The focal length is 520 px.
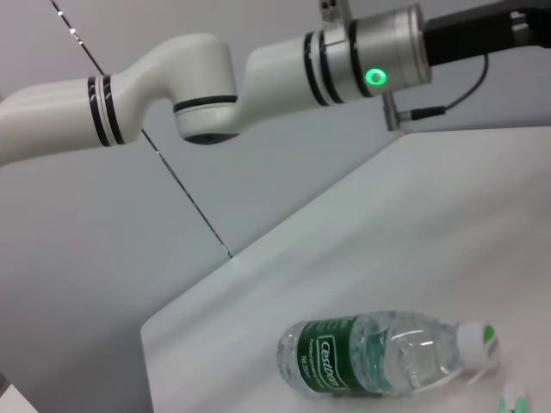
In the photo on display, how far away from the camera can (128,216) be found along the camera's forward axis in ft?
2.819

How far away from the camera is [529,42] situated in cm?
37.8

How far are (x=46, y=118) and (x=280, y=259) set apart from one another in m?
0.424

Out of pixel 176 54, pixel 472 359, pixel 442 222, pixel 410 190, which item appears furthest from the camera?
pixel 410 190

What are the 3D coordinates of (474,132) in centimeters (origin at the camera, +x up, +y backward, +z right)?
(11.6, -80.4, 29.6)

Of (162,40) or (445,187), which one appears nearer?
(445,187)

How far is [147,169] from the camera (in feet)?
2.821

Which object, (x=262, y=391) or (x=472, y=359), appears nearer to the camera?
(x=472, y=359)

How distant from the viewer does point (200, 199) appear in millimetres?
900

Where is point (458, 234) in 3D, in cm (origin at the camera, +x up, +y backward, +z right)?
(-2.9, -56.8, 19.2)

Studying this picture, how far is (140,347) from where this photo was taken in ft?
2.913

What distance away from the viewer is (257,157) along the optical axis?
92.4 cm

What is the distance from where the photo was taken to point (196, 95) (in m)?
0.450

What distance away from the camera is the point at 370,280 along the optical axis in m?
0.585

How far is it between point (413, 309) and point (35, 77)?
0.646 metres

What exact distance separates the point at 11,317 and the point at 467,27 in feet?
2.518

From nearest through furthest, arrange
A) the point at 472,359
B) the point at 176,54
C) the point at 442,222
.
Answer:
the point at 472,359
the point at 176,54
the point at 442,222

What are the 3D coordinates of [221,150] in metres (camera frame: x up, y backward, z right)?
(0.100, -0.899, -0.103)

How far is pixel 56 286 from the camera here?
2.733 feet

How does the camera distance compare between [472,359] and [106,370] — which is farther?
[106,370]

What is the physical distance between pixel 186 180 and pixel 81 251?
20.3 centimetres

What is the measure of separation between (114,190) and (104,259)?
114 mm

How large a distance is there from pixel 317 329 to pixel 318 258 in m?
0.291
